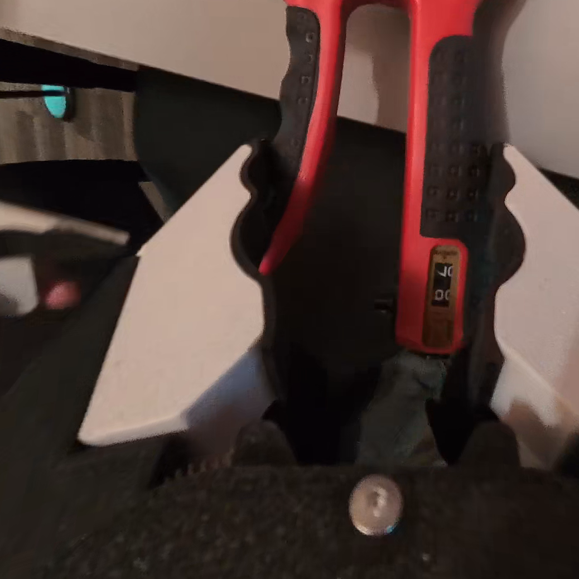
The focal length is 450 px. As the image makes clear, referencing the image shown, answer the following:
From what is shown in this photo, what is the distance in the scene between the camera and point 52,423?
0.245 feet

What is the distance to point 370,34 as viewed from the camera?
16.0 cm

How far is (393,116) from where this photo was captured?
16.7 centimetres

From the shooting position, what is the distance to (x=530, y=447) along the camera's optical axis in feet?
0.226

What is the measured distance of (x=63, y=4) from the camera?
31.2cm

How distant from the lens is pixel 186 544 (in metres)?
0.057

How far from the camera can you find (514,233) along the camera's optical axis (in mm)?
89

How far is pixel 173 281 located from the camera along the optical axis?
92 millimetres

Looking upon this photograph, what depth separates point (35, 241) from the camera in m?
0.192

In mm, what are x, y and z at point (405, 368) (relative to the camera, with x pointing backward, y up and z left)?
(-465, -75, -122)

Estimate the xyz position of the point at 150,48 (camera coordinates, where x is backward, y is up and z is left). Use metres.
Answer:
(-0.262, 0.143, 0.079)

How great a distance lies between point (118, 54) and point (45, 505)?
292mm

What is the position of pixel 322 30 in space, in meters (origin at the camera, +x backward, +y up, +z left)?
(-0.117, 0.074, -0.009)
